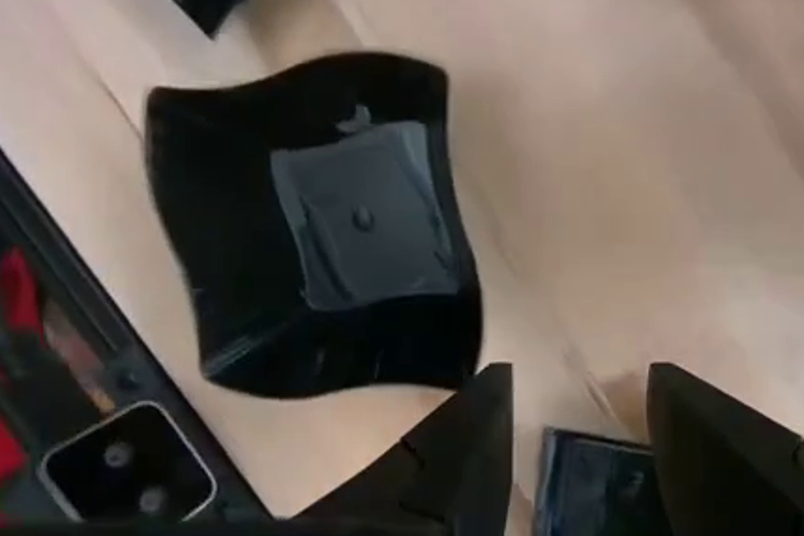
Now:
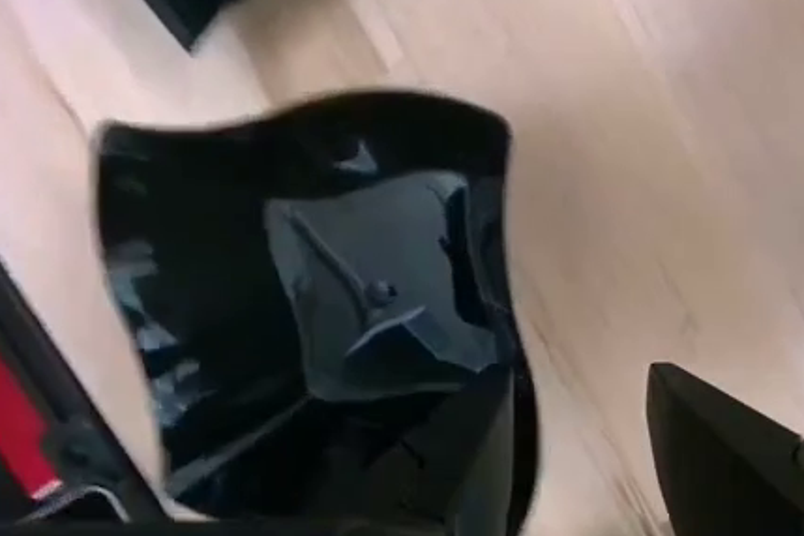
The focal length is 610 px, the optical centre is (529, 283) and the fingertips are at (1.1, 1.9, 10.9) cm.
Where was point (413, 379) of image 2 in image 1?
[390, 289]
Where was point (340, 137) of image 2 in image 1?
[324, 94]
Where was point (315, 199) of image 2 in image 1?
[309, 148]
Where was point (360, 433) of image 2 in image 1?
[350, 333]
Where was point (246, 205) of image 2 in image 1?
[257, 155]
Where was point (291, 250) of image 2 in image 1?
[292, 191]
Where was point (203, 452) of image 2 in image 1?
[227, 346]
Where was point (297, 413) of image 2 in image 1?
[300, 321]
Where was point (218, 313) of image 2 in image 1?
[238, 244]
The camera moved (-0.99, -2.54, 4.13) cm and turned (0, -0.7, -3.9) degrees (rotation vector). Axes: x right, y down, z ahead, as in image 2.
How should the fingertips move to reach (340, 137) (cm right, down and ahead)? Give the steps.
Same point in image 1: (324, 94)
Lens distortion: small
Without the rotation = (324, 94) rotated by (0, 0.7, 3.9) degrees = (346, 82)
Shift in y = 82 - 137 = -55 px
Pixels from centre = 82 - 283 = -201 px
Depth = (focal length * move down - pixels from centre * move ahead) / shift = (610 * (-2.54) - (-201) * 4.13) / (-55) = (-1549.4 - (-830.13)) / (-55) = -719.27 / (-55) = 13.1 cm
Right of the camera = (x - centre x) * depth / focal length = (340 - 529) * 13.1 / 610 = -4.1 cm
Down from the camera = (y - centre y) * depth / focal length = (137 - 283) * 13.1 / 610 = -3.1 cm
From the fingertips = (right, down, depth) - fingertips = (-4.1, -3.1, 13.1) - (1.1, 1.9, 10.9) = (-5.2, -5.0, 2.2) cm
Between the fingers? no
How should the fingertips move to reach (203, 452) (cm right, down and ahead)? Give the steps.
Same point in image 1: (227, 346)
Lens distortion: small
Without the rotation = (227, 346) rotated by (0, 0.7, 3.9) degrees = (233, 325)
Shift in y = 325 - 452 = -127 px
Pixels from centre = 325 - 283 = 42 px
Depth = (focal length * move down - pixels from centre * move ahead) / shift = (610 * (-2.54) - 42 * 4.13) / (-127) = (-1549.4 - 173.46) / (-127) = -1722.86 / (-127) = 13.6 cm
Right of the camera = (x - centre x) * depth / focal length = (203 - 529) * 13.6 / 610 = -7.3 cm
Down from the camera = (y - centre y) * depth / focal length = (452 - 283) * 13.6 / 610 = 3.8 cm
From the fingertips = (right, down, depth) - fingertips = (-7.3, 3.8, 13.6) - (1.1, 1.9, 10.9) = (-8.4, 1.9, 2.7) cm
Between the fingers? no
